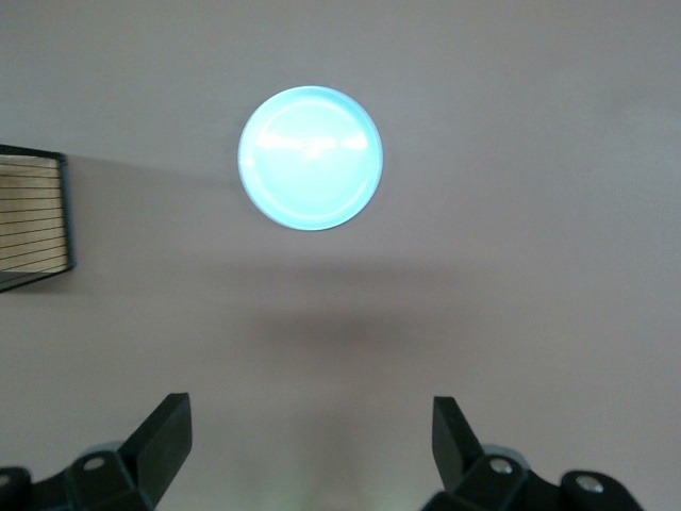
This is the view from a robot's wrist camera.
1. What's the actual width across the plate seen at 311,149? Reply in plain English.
The span of the plate seen at 311,149 from edge to edge is 0.191 m.
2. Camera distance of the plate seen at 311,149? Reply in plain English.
From the lens, the plate seen at 311,149 is about 0.555 m away.
